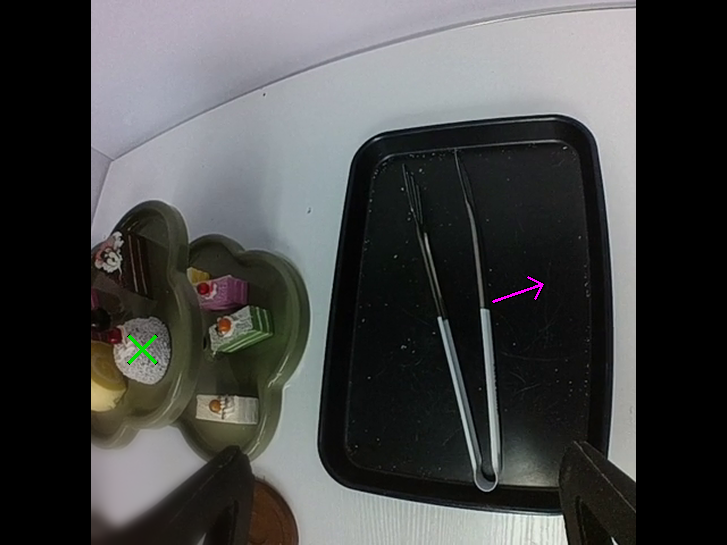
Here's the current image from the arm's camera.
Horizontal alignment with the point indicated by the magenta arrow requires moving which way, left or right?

right

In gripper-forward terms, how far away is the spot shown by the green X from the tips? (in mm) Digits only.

138

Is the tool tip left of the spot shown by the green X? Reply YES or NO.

NO

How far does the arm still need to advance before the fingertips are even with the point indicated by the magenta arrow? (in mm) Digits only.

218

